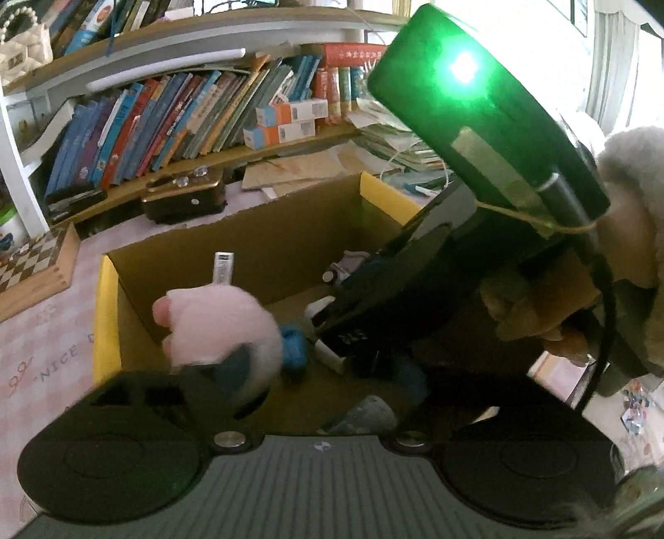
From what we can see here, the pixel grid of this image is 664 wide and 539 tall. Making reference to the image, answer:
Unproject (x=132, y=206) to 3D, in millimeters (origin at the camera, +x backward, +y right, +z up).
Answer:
(-492, -350, 128)

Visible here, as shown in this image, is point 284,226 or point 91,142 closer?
point 284,226

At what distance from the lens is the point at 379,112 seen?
1.876 ft

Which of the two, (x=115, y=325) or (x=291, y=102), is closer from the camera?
(x=115, y=325)

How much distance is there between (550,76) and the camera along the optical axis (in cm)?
130.8

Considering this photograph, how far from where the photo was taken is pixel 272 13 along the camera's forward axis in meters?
0.41

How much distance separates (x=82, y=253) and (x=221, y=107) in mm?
384

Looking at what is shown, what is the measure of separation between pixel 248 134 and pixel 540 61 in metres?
1.92

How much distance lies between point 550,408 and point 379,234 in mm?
228

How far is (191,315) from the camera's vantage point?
0.16 metres

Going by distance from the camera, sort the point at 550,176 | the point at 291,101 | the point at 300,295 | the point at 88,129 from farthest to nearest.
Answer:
the point at 291,101 → the point at 88,129 → the point at 300,295 → the point at 550,176

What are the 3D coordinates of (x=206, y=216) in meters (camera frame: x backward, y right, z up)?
(-0.459, -0.180, 0.093)

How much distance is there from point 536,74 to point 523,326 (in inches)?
81.19

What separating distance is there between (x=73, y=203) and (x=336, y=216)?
507 millimetres

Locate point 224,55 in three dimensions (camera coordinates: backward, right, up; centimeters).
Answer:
(-46.2, -18.3, 42.0)

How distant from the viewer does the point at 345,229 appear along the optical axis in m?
0.29

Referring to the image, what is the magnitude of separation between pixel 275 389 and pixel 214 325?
108 mm

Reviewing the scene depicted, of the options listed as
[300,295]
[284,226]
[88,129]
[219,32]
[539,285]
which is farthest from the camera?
[219,32]

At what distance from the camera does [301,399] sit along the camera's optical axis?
9.26 inches

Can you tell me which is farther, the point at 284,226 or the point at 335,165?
the point at 335,165

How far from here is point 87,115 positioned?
0.40 m

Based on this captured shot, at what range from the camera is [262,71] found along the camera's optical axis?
21.01 inches

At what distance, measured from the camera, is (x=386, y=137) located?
0.54m
